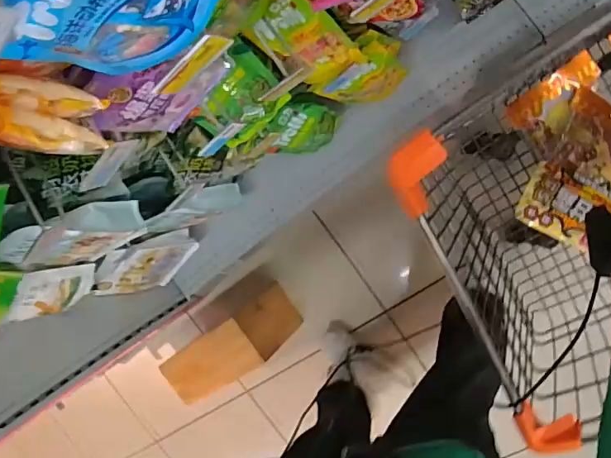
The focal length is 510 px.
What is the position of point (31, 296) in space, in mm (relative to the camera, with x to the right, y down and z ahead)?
(-556, 118, 920)

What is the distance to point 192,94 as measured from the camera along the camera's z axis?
2.278ft

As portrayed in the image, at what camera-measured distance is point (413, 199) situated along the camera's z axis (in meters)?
0.511

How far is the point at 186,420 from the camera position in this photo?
170.5 cm

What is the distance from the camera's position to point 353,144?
1211 millimetres

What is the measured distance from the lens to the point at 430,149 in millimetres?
495

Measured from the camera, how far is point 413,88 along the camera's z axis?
3.530 feet

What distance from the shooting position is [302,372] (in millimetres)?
1473

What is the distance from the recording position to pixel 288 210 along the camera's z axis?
1334mm

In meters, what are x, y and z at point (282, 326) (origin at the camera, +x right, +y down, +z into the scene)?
(-0.063, 0.269, 1.393)

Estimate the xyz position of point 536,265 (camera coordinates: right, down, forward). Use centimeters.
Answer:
(38.7, 4.8, 79.0)

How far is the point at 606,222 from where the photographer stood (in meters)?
0.445
